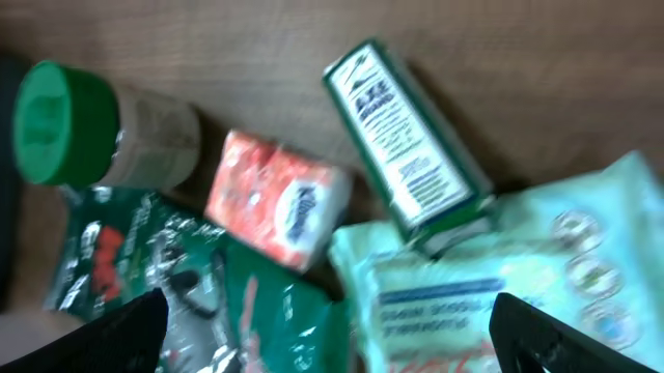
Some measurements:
[request] Forward gap along the gripper's axis between gripper tips and the jar at 107,134? I need it in meters. Roughly is fine.
[reply] 0.10
[request] Give the depth of the pale mint-green plastic pack at 573,254 relative to the camera. I need it in meters. Roughly is fine.
[reply] 0.11
[request] What move in the plane perpendicular to the gripper's axis makes the tool tip face the jar at 107,134 head-on? I need it in meters. Roughly is fine. Positive means right and up.
[reply] [-0.12, 0.02]
[request] need to line the fingers up with the pale mint-green plastic pack at 573,254, which way, left or right?
[reply] right
